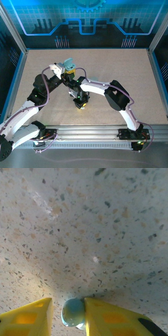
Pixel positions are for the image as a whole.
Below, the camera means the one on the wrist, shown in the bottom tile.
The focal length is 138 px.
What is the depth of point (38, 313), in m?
0.07
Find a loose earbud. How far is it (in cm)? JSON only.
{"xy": [73, 312], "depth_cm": 8.4}
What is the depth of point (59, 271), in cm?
8.5
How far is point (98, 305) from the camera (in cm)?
7.7
